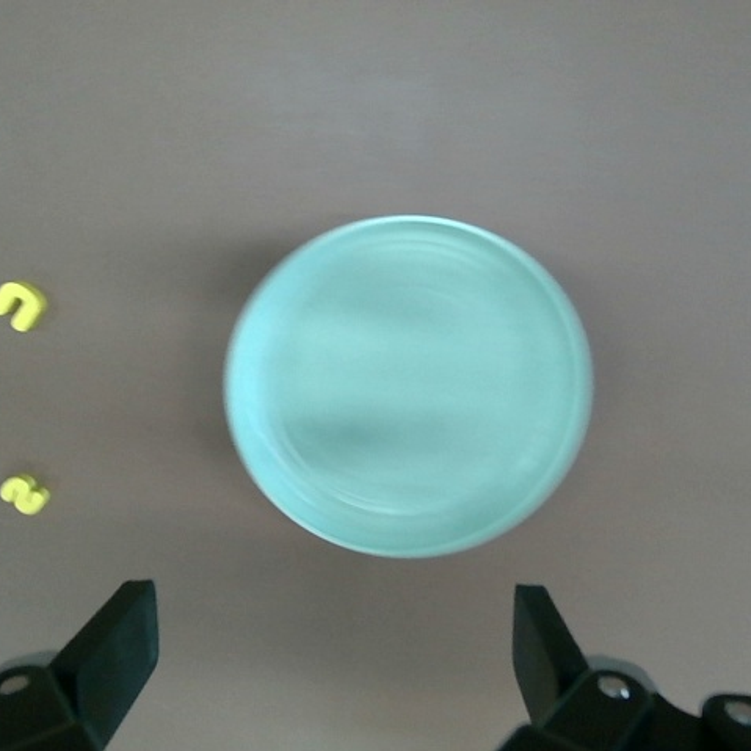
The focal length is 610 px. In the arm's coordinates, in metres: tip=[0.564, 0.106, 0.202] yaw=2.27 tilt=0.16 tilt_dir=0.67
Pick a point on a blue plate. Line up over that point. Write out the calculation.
Blue plate: at (406, 372)
Where the gripper would land: (361, 388)
Offset right in the image ≈ 0.027 m
Offset up in the image ≈ 0.010 m
Image right, in the arm's axes = (cos(yaw), sin(yaw)) = (cos(2.27), sin(2.27)) = (-0.644, 0.765)
Image up, in the arm's axes = (-sin(yaw), cos(yaw)) = (-0.765, -0.644)
Move = offset right * image right + offset up * image up = 0.027 * (-0.644, 0.765) + 0.010 * (-0.765, -0.644) = (-0.025, 0.014) m
New position = tip + move = (0.564, 0.106) + (-0.025, 0.014) = (0.539, 0.120) m
Length of the move = sqrt((-0.025)^2 + 0.014^2) = 0.029 m
Lined up already (within 0.02 m)? 0.029 >= 0.02, so no
